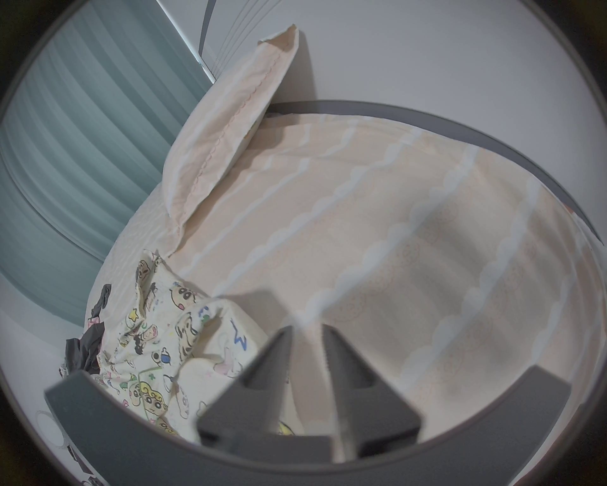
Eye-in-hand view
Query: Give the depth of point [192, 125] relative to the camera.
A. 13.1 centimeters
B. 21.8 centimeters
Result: B
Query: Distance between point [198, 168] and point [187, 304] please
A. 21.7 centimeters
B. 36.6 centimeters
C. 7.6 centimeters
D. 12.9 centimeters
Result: A
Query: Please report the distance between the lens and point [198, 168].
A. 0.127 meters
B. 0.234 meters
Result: B
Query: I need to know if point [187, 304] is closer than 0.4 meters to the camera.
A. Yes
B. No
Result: A
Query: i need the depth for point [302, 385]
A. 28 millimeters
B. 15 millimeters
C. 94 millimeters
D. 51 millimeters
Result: C
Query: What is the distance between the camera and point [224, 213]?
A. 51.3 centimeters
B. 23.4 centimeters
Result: B
